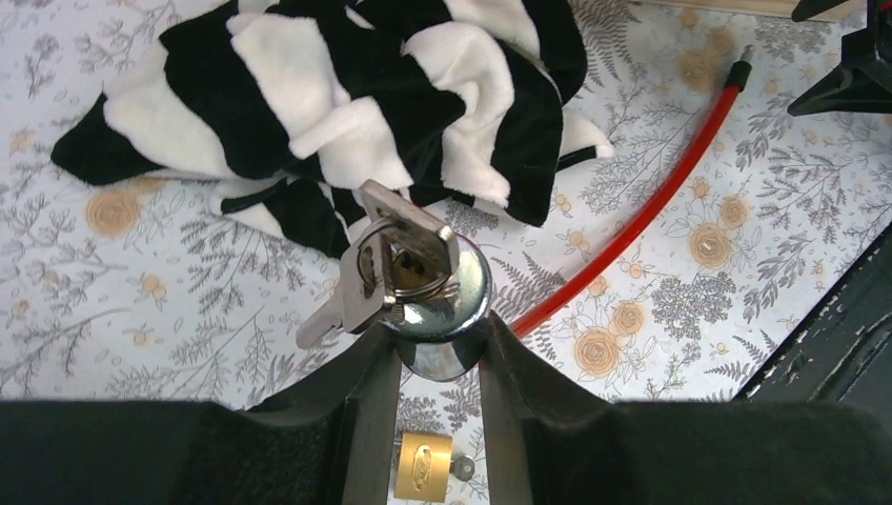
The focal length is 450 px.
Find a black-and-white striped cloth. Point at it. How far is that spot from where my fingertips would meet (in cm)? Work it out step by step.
Where the fingertips would meet: at (441, 314), depth ≈ 14.9 cm
Black-and-white striped cloth: at (289, 99), depth ≈ 28.8 cm
Forward = object depth − fingertip depth = 28.8 − 14.9 = 13.9 cm
Right of the fingertips ≈ -9.9 cm
Down from the fingertips ≈ -12.0 cm
Distance = √(forward² + right² + down²) = √(13.9² + (-9.9)² + (-12.0)²) = 20.9 cm
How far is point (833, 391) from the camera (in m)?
0.40
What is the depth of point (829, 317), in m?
0.41
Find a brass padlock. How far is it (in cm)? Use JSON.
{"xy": [425, 451], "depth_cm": 34.3}
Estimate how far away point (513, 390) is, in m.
0.08
